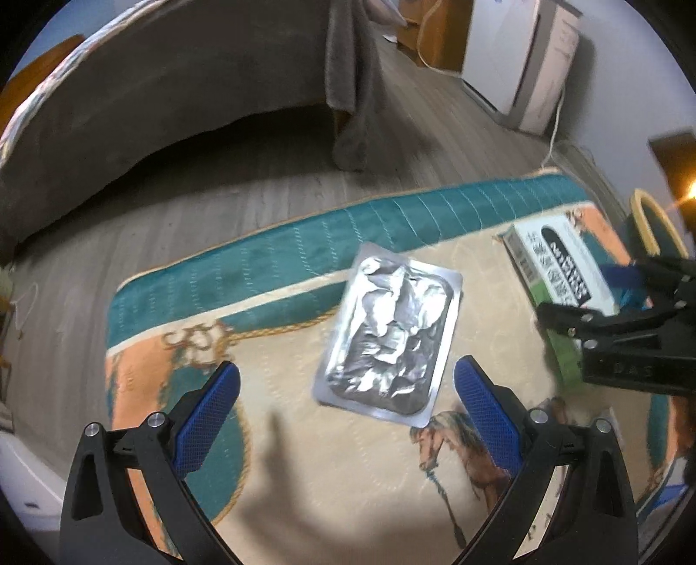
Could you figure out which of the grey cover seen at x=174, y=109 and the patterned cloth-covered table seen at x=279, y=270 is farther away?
That's the grey cover.
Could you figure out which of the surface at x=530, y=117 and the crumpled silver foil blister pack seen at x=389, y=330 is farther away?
That's the surface at x=530, y=117.
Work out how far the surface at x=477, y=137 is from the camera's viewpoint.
The camera is 65 centimetres from the surface at x=477, y=137.
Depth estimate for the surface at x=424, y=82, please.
It's about 86 centimetres away.
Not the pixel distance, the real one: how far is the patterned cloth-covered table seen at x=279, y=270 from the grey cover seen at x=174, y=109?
They're about 54 centimetres apart.
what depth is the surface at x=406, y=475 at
It's roughly 12 centimetres from the lens.
